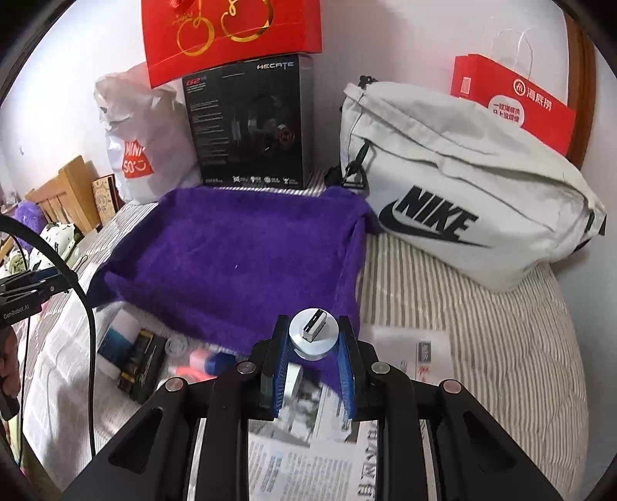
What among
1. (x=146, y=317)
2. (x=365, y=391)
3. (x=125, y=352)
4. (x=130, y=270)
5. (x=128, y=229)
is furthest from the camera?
(x=128, y=229)

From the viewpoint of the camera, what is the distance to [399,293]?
25.0cm

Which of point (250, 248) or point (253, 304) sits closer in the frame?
point (253, 304)

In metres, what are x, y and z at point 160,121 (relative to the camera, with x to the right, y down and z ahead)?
(-0.265, -0.243, 0.292)

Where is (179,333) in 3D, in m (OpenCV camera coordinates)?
(-0.145, 0.077, 0.217)

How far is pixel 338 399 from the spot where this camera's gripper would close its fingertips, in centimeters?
9.3

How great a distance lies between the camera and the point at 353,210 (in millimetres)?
291

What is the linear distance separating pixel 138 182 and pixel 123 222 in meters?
0.09

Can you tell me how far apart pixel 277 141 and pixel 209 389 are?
365mm

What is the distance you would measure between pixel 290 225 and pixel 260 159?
147 mm

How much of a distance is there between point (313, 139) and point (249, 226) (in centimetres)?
22.5

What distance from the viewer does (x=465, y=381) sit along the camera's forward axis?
171 mm

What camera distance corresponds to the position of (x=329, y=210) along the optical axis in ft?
1.02

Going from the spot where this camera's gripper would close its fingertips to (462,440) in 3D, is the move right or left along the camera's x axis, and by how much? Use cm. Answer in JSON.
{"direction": "right", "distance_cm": 3.7}

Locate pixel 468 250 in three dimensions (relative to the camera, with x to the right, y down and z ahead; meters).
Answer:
(0.177, -0.013, 0.229)

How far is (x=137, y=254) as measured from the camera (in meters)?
0.29

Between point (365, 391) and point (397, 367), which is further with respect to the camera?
point (397, 367)

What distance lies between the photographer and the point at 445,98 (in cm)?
20.4

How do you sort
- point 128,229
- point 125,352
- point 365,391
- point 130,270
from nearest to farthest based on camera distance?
1. point 365,391
2. point 125,352
3. point 130,270
4. point 128,229

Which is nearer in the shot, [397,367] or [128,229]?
[397,367]

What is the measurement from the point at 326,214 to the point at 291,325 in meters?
0.23

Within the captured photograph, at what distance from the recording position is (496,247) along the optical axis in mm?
202

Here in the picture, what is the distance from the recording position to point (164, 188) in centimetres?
38.6

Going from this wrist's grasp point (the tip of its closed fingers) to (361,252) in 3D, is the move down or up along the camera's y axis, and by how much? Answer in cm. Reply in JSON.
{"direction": "up", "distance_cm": 4.7}

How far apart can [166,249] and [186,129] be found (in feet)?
0.78

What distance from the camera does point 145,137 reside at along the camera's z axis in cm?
28.1

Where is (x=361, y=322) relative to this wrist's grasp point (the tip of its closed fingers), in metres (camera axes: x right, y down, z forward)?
(0.046, 0.023, 0.095)
